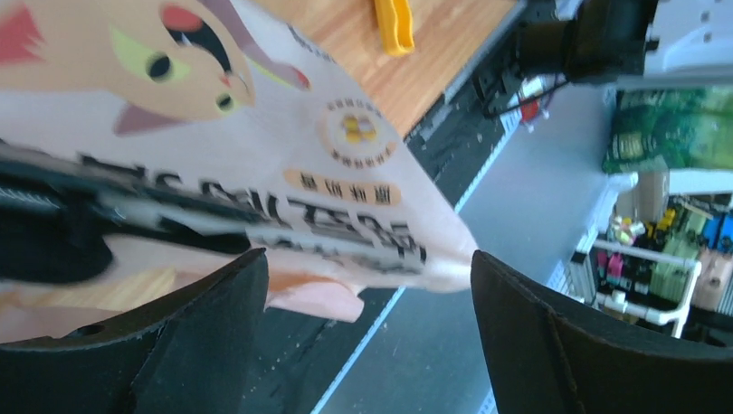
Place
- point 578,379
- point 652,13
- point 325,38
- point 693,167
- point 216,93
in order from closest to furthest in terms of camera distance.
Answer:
point 578,379 < point 216,93 < point 325,38 < point 652,13 < point 693,167

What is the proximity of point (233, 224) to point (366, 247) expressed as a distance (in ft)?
0.177

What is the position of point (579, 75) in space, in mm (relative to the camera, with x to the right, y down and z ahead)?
(228, -141, 414)

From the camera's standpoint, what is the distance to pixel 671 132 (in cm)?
68.6

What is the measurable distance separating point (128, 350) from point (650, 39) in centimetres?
46.6

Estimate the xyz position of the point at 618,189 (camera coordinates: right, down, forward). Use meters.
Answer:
(0.545, -0.038, 0.833)

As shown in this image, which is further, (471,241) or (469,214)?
(469,214)

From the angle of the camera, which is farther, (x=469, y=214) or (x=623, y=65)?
(x=469, y=214)

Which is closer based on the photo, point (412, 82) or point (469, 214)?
point (412, 82)

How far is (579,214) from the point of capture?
75.2 cm

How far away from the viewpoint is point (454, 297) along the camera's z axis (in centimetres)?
49.9

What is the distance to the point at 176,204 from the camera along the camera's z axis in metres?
0.101

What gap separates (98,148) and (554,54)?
46.0cm

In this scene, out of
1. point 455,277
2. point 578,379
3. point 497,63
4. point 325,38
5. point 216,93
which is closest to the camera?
point 578,379

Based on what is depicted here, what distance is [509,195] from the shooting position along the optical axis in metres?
0.544

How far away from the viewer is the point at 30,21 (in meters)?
0.113

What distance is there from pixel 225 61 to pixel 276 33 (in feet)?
0.135

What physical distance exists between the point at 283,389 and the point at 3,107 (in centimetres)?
30.1

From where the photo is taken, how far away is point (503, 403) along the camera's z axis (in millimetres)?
109

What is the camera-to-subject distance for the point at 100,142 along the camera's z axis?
11.7 centimetres

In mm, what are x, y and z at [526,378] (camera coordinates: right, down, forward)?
(39, 42, 94)

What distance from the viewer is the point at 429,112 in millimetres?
403

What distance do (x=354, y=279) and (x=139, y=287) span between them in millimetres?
169
